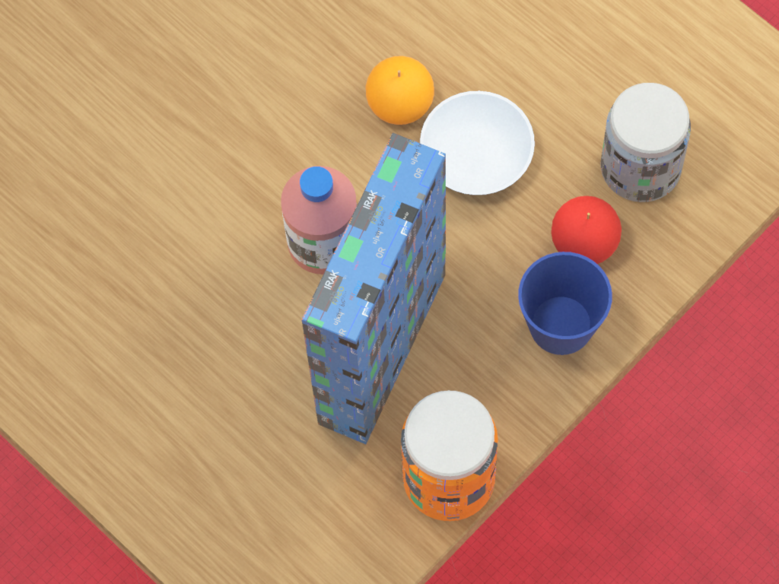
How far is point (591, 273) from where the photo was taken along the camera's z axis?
2.203 meters

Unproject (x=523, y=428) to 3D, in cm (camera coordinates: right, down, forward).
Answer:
(12.5, 12.7, 221.7)

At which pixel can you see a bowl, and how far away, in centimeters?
[480,141], 232.0 centimeters

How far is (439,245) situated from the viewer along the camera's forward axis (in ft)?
7.118

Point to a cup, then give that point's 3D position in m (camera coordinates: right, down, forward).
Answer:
(564, 301), at (0.166, 0.009, 2.258)

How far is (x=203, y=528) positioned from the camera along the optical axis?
7.180 feet

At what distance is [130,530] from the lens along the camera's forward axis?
7.182 ft

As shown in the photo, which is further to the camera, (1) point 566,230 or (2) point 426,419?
(1) point 566,230

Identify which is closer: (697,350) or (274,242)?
(274,242)

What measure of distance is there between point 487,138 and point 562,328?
210 mm

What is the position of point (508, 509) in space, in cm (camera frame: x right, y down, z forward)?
(15.5, 28.2, 309.2)

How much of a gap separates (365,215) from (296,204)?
197 millimetres

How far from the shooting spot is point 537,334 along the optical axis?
2.188 m

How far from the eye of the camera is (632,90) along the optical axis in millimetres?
2215

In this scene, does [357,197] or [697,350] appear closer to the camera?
[357,197]

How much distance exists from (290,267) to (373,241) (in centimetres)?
30.7

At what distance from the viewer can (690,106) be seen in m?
2.333

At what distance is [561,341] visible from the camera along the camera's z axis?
2175mm

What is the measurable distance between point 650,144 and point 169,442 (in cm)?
52.5
